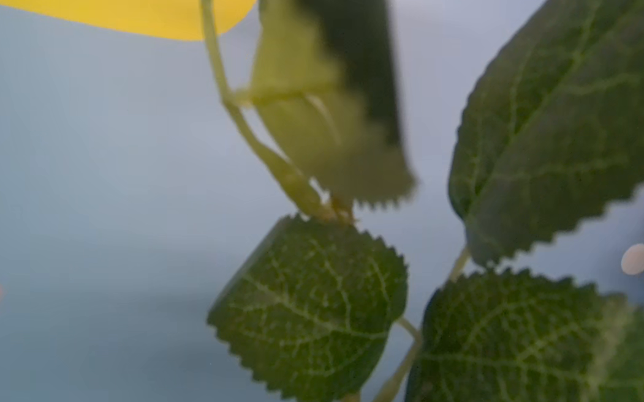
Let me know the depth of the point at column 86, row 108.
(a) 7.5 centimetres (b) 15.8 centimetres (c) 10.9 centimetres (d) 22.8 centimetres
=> (d)
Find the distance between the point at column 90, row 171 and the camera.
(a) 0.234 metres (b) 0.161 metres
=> (a)
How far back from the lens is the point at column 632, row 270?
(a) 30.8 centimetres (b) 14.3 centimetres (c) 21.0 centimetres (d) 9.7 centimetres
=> (a)
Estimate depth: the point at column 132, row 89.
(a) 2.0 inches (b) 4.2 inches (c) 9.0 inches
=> (c)
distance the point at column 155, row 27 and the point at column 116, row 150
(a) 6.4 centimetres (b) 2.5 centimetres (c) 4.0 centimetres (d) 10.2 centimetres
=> (a)
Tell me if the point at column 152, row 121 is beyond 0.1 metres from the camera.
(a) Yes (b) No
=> (a)
